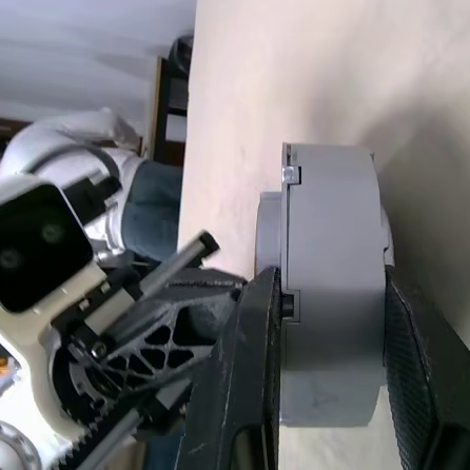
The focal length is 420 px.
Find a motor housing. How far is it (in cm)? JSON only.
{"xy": [331, 281], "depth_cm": 8.7}
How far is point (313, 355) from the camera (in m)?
0.089
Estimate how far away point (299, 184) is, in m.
0.102
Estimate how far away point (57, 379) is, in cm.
15.0
